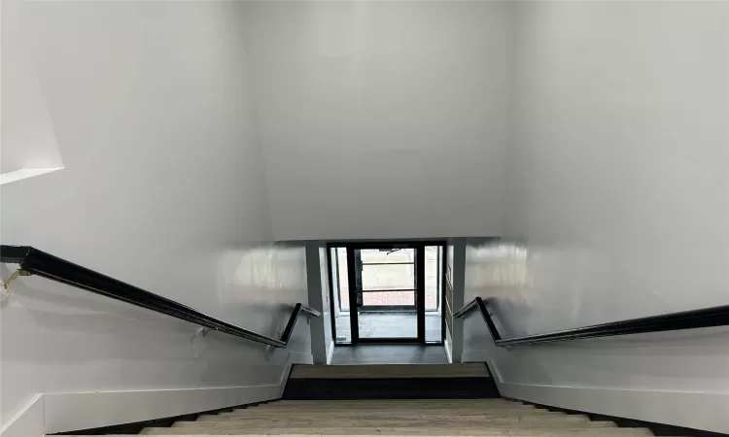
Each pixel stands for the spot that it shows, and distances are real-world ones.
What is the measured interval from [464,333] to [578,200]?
523 centimetres

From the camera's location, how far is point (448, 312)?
8.76m

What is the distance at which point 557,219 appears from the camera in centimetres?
295

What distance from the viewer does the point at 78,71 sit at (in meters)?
1.63

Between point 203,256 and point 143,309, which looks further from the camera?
point 203,256

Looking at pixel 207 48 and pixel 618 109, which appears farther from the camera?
pixel 207 48

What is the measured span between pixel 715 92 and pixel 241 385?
3.21 m

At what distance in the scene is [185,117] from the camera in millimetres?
2576

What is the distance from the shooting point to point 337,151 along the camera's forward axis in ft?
14.5

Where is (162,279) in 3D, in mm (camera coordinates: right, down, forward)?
(-891, 268, 2258)

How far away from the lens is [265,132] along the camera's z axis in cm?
433

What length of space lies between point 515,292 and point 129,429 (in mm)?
2971

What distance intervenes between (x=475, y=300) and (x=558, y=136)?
3.01 m

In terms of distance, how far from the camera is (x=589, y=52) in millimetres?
2387

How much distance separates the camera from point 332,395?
4988 millimetres

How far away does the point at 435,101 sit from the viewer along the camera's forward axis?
13.7 ft

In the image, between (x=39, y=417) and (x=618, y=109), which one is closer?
(x=39, y=417)

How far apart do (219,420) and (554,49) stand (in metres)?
2.73

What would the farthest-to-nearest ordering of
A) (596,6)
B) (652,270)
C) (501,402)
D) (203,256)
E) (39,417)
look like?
(501,402), (203,256), (596,6), (652,270), (39,417)

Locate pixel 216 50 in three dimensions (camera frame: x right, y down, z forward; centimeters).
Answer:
(-92, -104, 316)

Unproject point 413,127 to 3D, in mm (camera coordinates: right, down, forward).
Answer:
(413, -764, 4301)

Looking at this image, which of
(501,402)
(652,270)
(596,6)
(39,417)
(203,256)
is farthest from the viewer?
(501,402)

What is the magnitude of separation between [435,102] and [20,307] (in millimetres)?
3428
